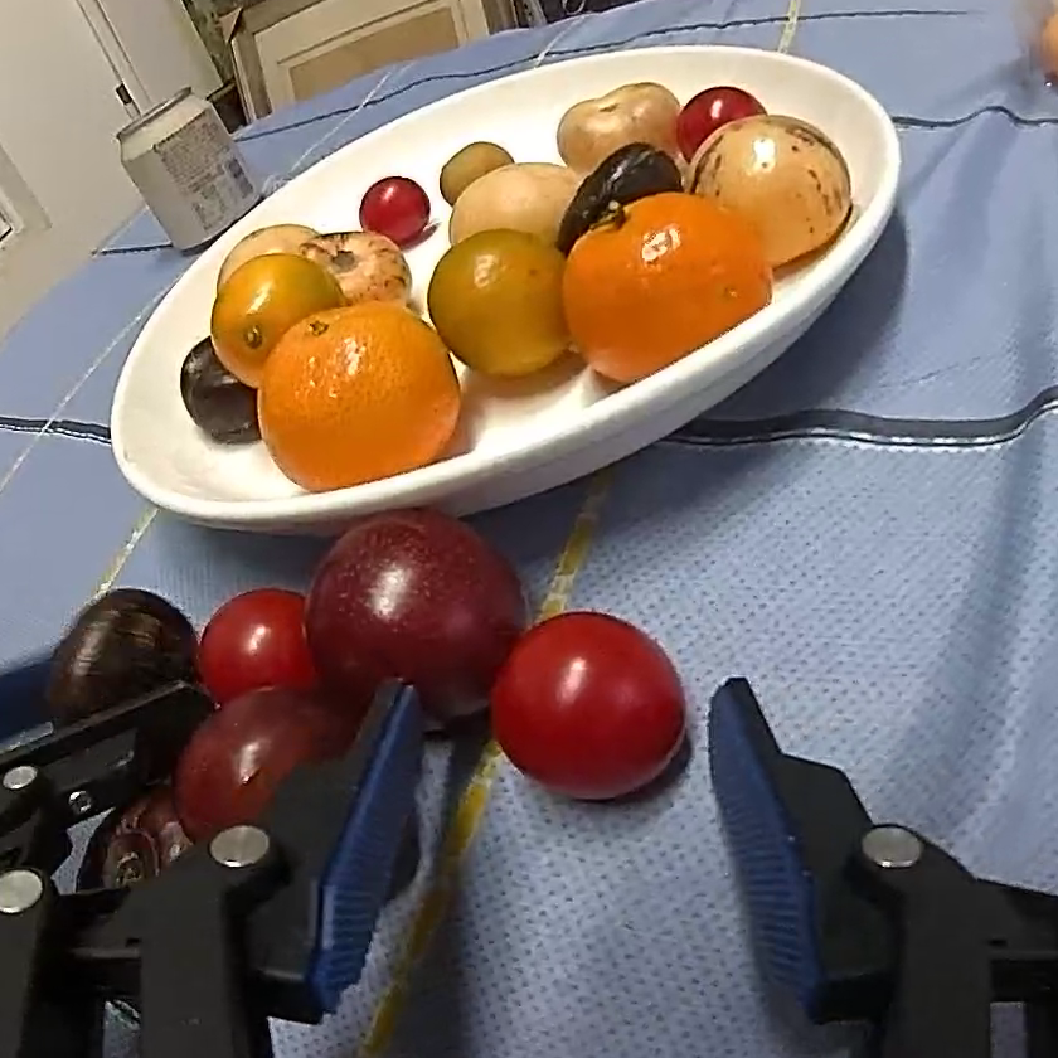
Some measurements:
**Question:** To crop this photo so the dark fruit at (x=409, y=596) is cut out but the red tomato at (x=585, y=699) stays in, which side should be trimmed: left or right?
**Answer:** Left.

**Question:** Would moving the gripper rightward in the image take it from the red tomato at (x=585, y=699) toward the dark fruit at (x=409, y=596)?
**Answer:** No.

